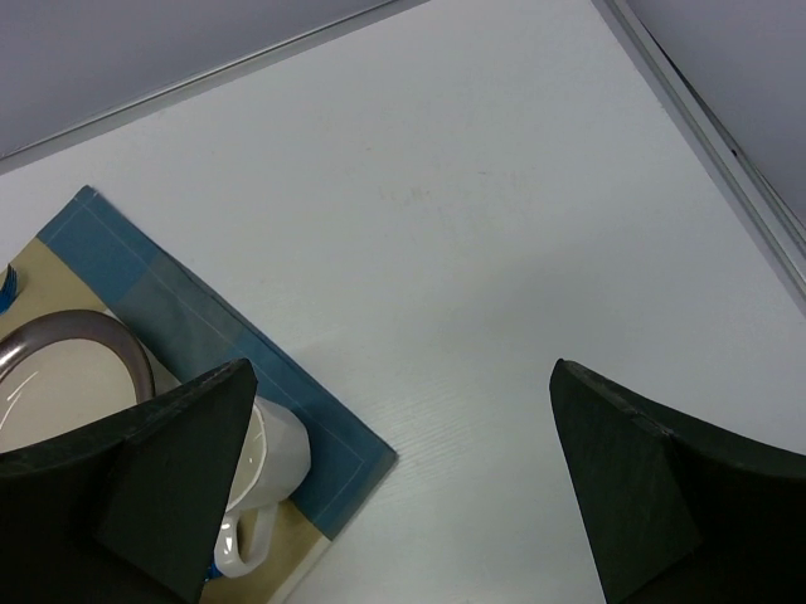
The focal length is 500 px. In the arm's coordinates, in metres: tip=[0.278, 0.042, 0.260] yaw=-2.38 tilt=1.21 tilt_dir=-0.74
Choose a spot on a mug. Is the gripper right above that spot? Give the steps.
Mug: pixel (275, 453)
Spot straight below the gripper: (465, 438)
Error right in the image ≈ -0.115 m
Error up in the image ≈ -0.015 m
Image right, in the arm's axes = (cos(yaw), sin(yaw)) = (cos(-2.38), sin(-2.38)) = (-0.724, -0.690)
Image up, in the arm's axes = (-sin(yaw), cos(yaw)) = (0.690, -0.724)
Move = error right · image right + error up · image up = -0.115 · (-0.724, -0.690) + (-0.015) · (0.690, -0.724) = (0.073, 0.090) m
Goal = tip + move = (0.278, 0.042) + (0.073, 0.090) = (0.351, 0.132) m
Length of the move = √(0.073² + 0.090²) = 0.116 m
Lined up (within 0.02 m)? 0.116 ≥ 0.02, so no
